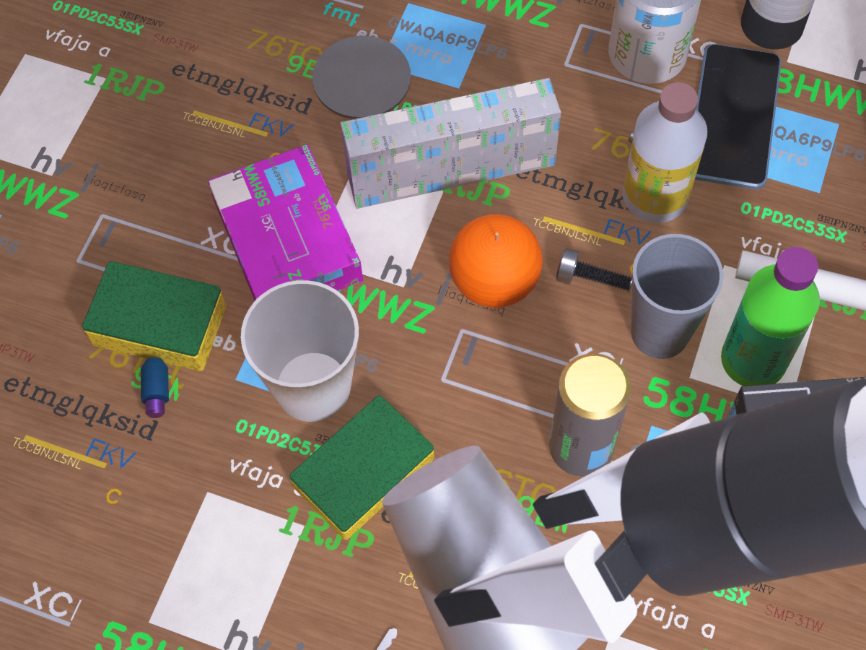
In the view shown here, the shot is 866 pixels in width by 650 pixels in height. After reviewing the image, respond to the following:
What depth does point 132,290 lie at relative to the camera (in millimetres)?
1177

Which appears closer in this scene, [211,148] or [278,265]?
[278,265]

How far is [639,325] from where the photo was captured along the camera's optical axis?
1.142 meters

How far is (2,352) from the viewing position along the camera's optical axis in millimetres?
1195

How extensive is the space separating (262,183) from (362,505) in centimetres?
30.6

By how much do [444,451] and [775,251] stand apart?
345 mm

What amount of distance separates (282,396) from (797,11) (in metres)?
0.590

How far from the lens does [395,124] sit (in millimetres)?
1185

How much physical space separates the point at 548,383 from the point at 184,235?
1.150 ft

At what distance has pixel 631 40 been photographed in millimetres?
1252

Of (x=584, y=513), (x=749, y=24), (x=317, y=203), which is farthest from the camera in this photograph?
(x=749, y=24)

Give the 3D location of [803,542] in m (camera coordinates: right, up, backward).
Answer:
(0.153, -0.089, -0.574)

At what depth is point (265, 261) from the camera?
1.186 metres

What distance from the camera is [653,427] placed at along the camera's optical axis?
1.155 m

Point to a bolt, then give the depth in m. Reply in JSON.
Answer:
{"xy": [589, 271], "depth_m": 1.197}

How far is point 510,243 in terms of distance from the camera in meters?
1.150

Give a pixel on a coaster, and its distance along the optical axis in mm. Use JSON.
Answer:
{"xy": [361, 76], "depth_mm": 1307}

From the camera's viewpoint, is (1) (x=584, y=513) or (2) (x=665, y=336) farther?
(2) (x=665, y=336)

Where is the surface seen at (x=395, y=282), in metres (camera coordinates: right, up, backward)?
(-0.033, 0.038, -1.218)
